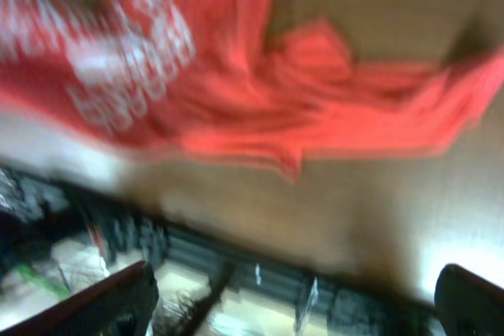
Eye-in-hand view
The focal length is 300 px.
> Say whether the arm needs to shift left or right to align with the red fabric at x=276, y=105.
left
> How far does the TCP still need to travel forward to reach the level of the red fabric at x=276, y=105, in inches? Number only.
12.3
